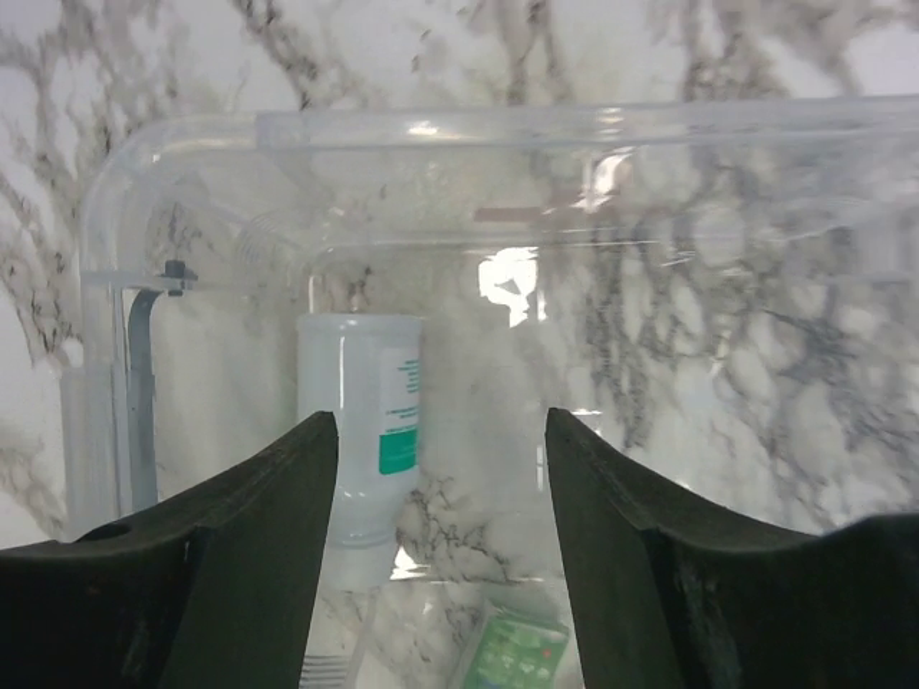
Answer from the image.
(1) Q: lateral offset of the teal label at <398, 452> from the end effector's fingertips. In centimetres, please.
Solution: Left: 1.7cm.
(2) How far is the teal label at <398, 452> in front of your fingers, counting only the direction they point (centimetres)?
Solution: 1.9cm.
